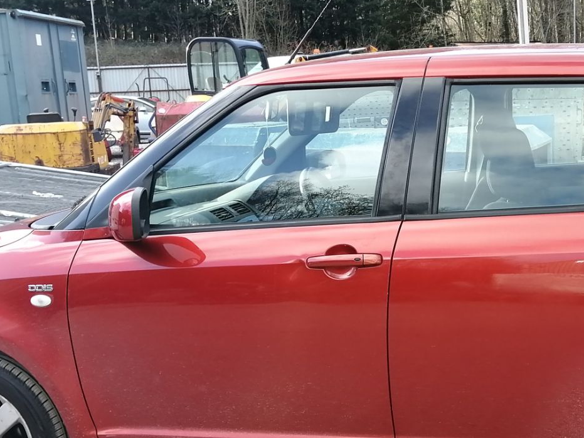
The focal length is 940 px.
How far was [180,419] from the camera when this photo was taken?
3607 millimetres

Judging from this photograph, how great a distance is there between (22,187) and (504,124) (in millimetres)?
7695

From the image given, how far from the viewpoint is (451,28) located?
40105 mm

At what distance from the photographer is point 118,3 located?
4827cm

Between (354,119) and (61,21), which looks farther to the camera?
(61,21)

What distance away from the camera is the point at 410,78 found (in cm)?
338

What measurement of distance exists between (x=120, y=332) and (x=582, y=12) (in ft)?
116

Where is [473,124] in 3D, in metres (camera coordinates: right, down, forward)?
(0.64, -0.33, 3.30)

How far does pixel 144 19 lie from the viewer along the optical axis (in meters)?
48.7

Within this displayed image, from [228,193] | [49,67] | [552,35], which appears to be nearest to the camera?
[228,193]

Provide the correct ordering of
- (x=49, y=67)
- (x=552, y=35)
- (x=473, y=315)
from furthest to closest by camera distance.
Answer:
(x=552, y=35) → (x=49, y=67) → (x=473, y=315)

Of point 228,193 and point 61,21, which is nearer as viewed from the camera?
point 228,193

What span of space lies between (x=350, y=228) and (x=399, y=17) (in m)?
38.7

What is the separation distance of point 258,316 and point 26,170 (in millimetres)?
8528

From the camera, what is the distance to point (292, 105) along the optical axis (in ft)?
11.8

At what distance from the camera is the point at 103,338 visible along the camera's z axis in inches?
143

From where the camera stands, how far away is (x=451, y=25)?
132ft

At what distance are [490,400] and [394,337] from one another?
1.30 feet

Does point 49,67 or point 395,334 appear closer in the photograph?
point 395,334

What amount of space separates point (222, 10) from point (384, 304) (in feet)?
142

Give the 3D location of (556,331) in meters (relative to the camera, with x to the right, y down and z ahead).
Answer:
(0.87, 0.37, 3.02)

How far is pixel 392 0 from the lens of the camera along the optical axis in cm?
4060

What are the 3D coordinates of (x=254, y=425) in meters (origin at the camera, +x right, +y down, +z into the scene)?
(-0.14, 0.77, 3.50)
